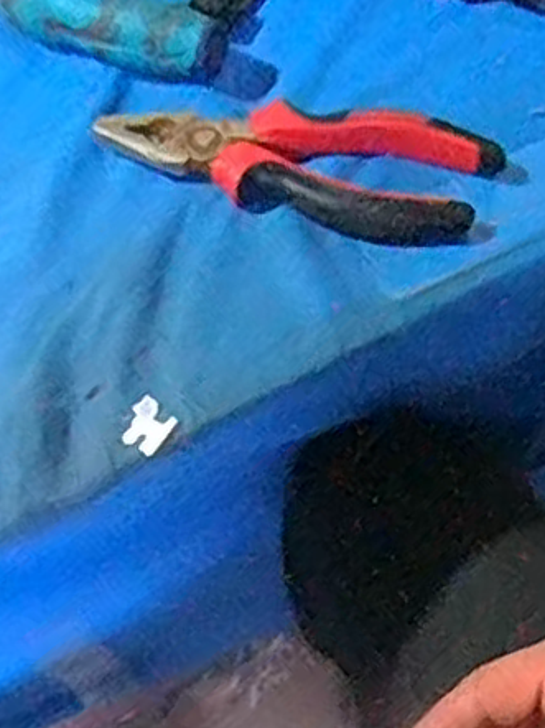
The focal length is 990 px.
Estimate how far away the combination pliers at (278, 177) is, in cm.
41.4
